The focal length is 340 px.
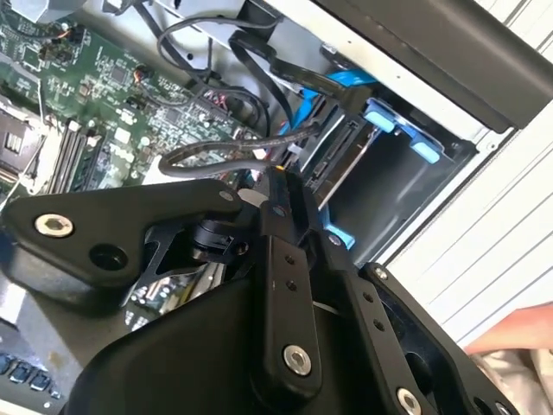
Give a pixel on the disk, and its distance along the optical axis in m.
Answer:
(346, 151), 0.200 m

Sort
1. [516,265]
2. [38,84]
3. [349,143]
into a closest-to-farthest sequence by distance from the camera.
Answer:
[349,143] → [38,84] → [516,265]

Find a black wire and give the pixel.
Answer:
[207, 169]

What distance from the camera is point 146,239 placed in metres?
0.09

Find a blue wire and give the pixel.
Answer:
(307, 104)

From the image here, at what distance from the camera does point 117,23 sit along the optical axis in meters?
0.31

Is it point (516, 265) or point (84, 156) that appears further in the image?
point (516, 265)

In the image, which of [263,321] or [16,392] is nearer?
[263,321]

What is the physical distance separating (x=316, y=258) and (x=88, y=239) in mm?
71

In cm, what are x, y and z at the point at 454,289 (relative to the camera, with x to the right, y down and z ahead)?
(21.6, 10.0, 40.9)

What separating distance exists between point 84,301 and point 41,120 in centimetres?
34.3

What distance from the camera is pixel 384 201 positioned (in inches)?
9.81

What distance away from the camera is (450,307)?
1.387ft

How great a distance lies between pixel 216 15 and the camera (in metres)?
0.22

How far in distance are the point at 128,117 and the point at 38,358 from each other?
1.003 feet

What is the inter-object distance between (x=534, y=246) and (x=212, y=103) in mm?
376

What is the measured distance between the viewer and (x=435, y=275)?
1.319 ft

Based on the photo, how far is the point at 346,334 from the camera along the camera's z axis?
0.280 feet

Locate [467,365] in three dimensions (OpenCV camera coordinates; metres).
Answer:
(0.051, 0.042, 0.090)

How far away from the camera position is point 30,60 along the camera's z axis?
314 millimetres
